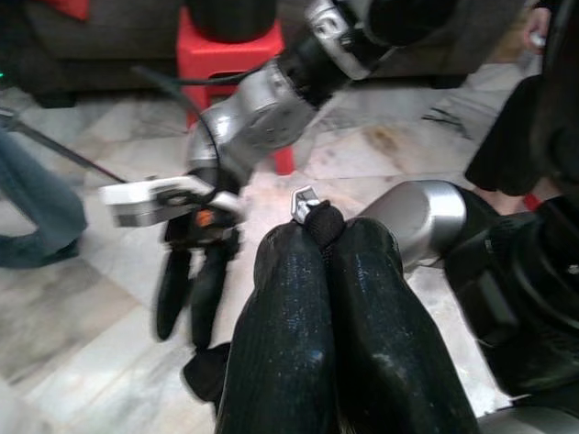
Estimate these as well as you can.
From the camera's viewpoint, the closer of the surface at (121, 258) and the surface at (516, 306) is the surface at (516, 306).
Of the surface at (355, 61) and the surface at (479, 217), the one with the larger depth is the surface at (479, 217).
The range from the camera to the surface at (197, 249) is 30.5 cm.
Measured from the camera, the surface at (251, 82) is 29.7 cm away.
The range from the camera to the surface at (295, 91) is 28.8 cm.
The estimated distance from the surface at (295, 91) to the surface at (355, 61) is 5.0 cm.
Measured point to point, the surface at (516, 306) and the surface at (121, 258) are 101.5 cm apart.
